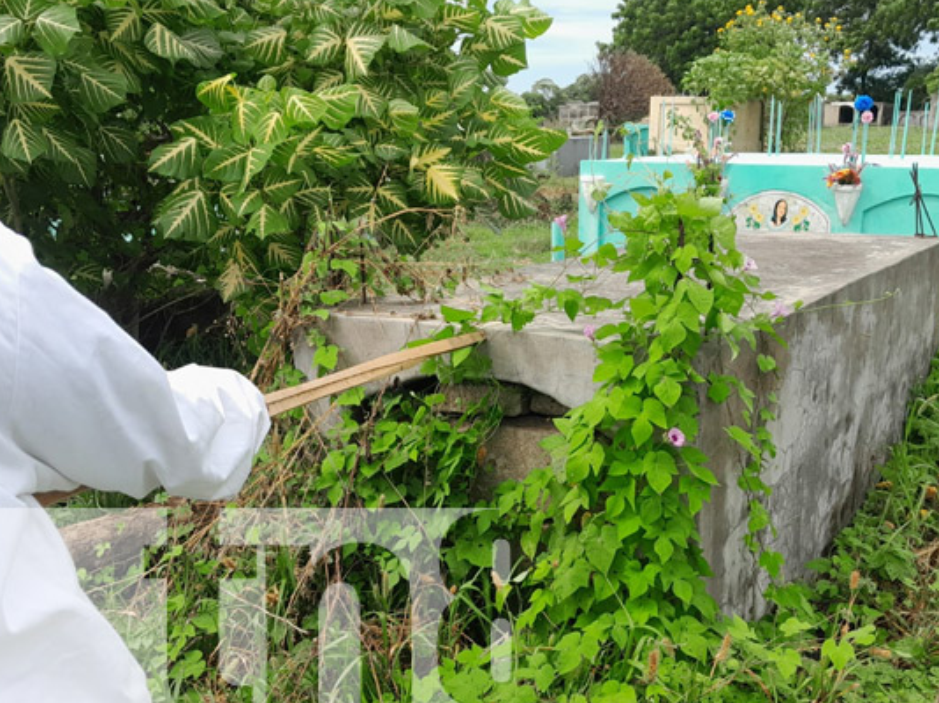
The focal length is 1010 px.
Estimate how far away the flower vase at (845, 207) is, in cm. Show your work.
Edges: (845, 184), (845, 225)
Physical span ≈ 30.0 cm
Span in pixels = 225 − 184 = 41 px
Distance from the camera = focal length × physical span / span in pixels = 1010 × 30.0 / 41 = 739.0 cm
